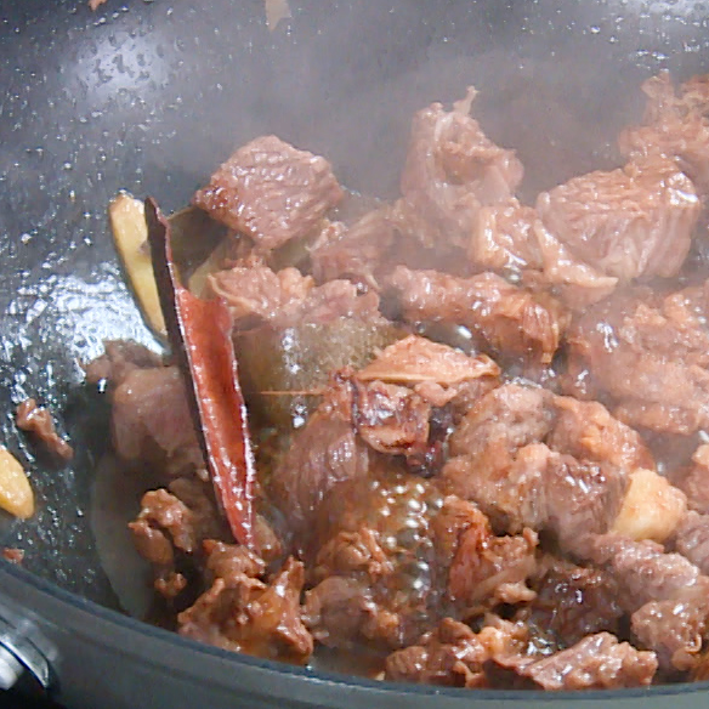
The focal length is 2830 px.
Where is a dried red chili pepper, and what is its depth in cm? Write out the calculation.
Pixel: (210, 386)
Edges: (156, 202), (259, 554)
Apparent size = √((259 - 156)² + (554 - 202)²) = 367 px
True size ≈ 7.9 cm
Depth = focal length × true size / apparent size = 2830 × 7.9 / 367 = 60.9 cm
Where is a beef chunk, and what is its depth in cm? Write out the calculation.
Pixel: (482, 313)
Edges: (386, 279), (560, 336)
Apparent size = √((560 - 386)² + (336 - 279)²) = 183 px
True size ≈ 4.2 cm
Depth = focal length × true size / apparent size = 2830 × 4.2 / 183 = 65.0 cm
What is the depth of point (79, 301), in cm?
64.5
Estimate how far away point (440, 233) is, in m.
0.669
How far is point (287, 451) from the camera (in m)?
0.612
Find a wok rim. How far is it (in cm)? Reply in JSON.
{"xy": [495, 696], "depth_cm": 47.0}
